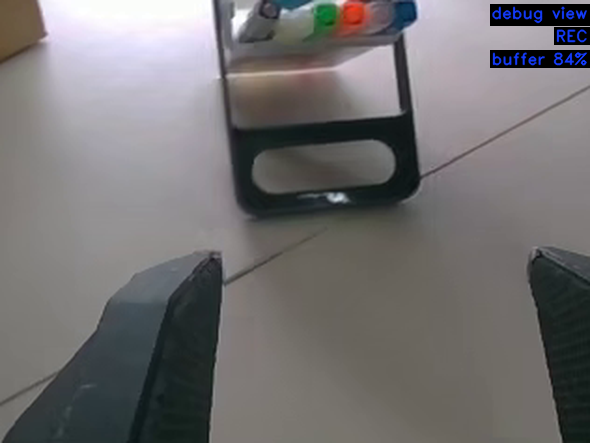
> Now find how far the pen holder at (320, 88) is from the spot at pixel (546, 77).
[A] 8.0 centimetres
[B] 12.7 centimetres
B
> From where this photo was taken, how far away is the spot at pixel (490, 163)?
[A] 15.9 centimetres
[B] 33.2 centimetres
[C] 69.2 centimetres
B
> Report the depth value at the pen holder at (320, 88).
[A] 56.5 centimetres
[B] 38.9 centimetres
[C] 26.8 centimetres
B
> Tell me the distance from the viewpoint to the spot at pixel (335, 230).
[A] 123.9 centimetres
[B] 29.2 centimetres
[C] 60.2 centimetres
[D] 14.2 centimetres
B
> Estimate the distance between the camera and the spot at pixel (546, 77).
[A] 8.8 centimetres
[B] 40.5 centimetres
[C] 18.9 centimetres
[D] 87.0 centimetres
B
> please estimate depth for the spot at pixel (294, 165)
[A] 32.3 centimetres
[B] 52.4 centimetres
A
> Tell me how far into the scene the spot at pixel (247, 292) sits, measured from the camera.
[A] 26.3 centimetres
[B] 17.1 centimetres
A
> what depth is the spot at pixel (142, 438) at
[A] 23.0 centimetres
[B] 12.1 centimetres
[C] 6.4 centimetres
C
